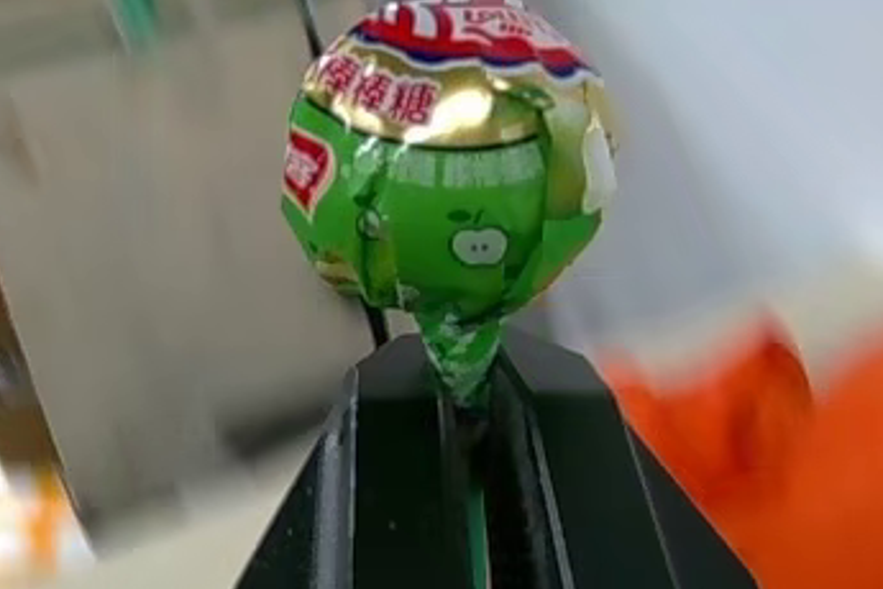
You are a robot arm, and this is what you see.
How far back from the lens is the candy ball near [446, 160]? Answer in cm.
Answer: 7.3
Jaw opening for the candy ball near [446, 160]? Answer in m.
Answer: 0.026
